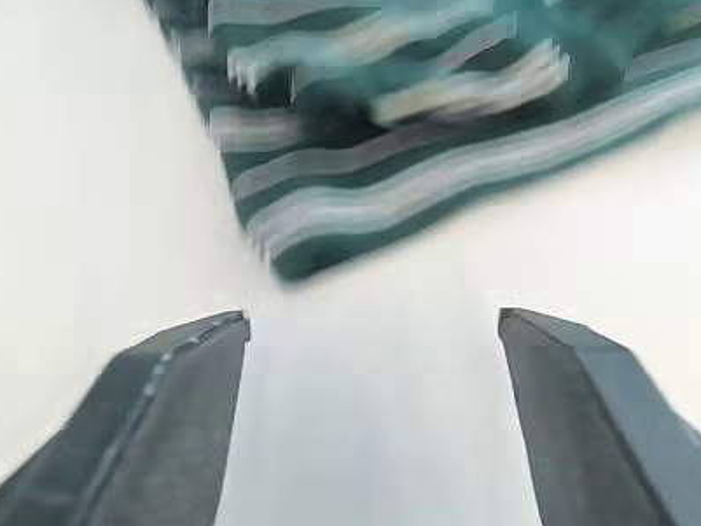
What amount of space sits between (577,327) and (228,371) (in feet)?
0.187

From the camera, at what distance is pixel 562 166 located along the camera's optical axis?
0.511 feet

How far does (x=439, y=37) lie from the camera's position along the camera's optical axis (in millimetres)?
164

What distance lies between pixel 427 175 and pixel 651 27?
0.315ft

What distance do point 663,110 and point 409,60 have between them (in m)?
0.079

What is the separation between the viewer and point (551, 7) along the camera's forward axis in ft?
0.586

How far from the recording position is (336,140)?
157mm

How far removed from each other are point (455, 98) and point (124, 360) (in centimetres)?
11.8

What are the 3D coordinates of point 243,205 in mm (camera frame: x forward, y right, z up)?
(149, -29, 16)

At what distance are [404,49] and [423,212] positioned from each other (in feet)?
0.165

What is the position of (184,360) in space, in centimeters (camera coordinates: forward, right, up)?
(7.0, -2.2, -1.3)

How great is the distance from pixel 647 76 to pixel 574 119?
3.2 centimetres

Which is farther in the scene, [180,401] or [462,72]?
[462,72]

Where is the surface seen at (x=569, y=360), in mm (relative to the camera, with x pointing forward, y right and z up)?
(70, 29, -13)

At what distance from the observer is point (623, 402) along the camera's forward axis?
60 millimetres

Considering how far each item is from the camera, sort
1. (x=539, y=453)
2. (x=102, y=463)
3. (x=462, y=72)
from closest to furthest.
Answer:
(x=102, y=463) → (x=539, y=453) → (x=462, y=72)

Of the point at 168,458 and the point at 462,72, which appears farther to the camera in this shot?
the point at 462,72

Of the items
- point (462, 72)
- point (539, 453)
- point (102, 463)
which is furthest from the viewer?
point (462, 72)

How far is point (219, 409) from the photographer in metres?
0.083

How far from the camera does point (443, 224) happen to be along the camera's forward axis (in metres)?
0.146

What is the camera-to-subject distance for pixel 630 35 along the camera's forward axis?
0.176 metres

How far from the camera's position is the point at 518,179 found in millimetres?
153
